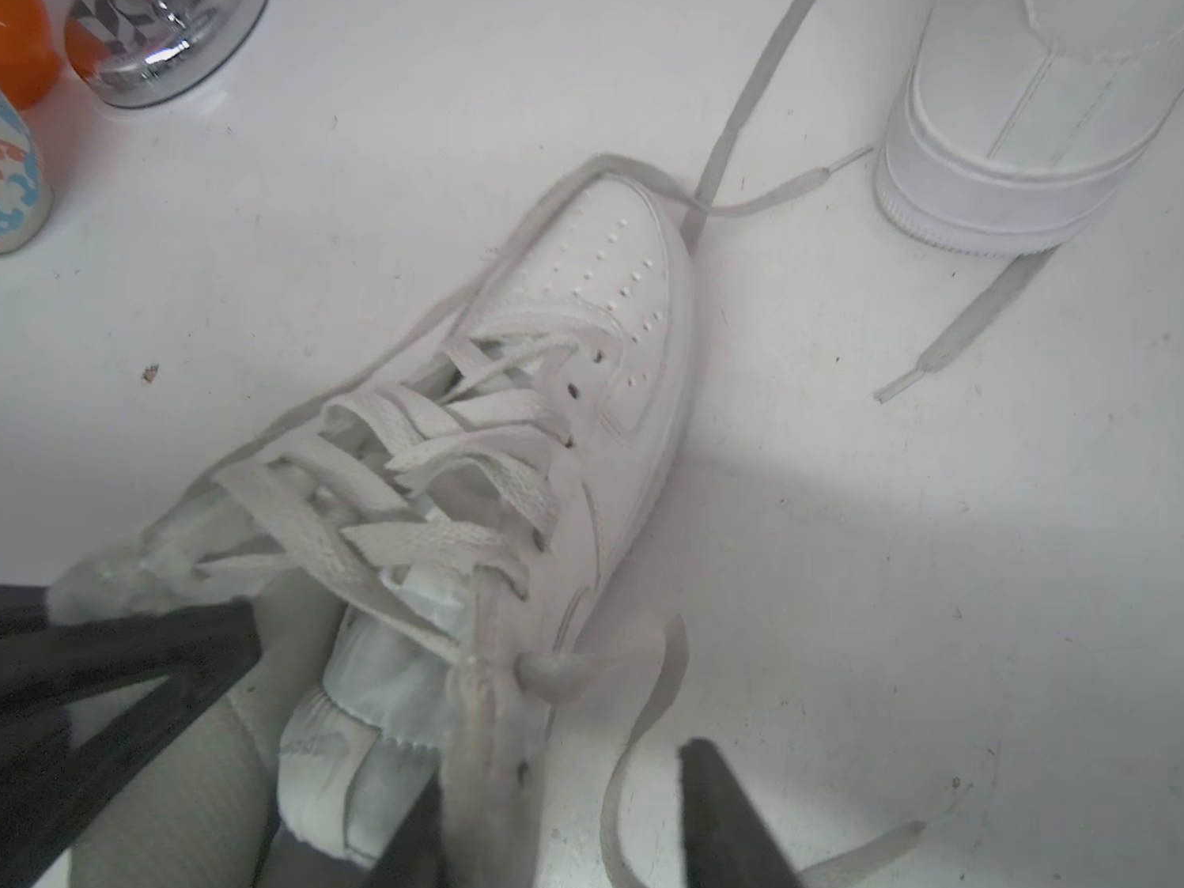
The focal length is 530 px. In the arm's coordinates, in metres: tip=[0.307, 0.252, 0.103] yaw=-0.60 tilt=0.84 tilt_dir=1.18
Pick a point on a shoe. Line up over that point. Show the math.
Shoe: at (1055, 66)
Spot straight below the gripper: (615, 726)
Error right in the picture ≈ 0.123 m
Error up in the picture ≈ 0.150 m
Picture right, in the arm's axes = (cos(yaw), sin(yaw)) = (cos(-0.60), sin(-0.60)) = (0.825, -0.565)
Picture up, in the arm's axes = (-sin(yaw), cos(yaw)) = (0.565, 0.825)
Move = error right × picture right + error up × picture up = 0.123 × (0.825, -0.565) + 0.150 × (0.565, 0.825) = (0.186, 0.054) m
New position = tip + move = (0.307, 0.252) + (0.186, 0.054) = (0.493, 0.306) m
Distance to move = √(0.186² + 0.054²) = 0.194 m
Already lined up (within 0.02 m)? 0.194 ≥ 0.02, so no
